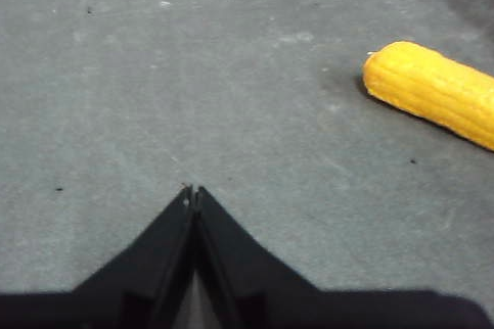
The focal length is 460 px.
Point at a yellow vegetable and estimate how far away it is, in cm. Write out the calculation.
Position in the image: (442, 95)
Endpoints: (432, 122), (458, 63)
Apparent size = sqrt((458 - 432)^2 + (122 - 63)^2) = 64 px
True size ≈ 4.3 cm
Distance from the camera = focal length * true size / apparent size = 460 * 4.3 / 64 = 30.9 cm
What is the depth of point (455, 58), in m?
0.396
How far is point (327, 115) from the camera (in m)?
0.329
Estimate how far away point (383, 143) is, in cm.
30.6
